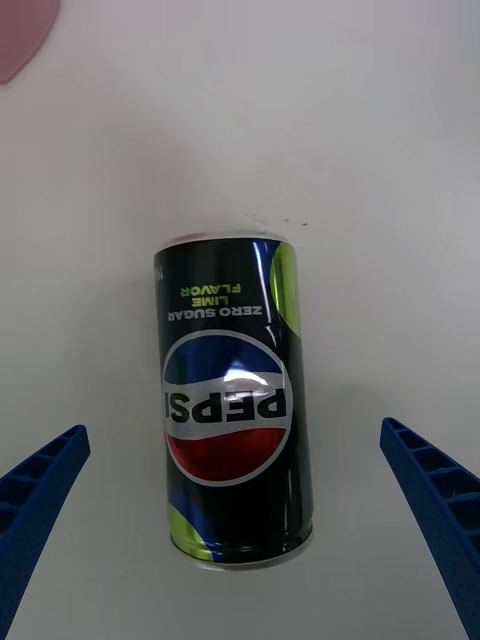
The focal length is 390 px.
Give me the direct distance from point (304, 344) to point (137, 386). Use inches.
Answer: 2.9 in.
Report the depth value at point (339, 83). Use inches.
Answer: 7.1 in.
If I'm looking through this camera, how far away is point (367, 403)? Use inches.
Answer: 6.6 in.
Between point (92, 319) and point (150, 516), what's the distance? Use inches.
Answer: 3.4 in.
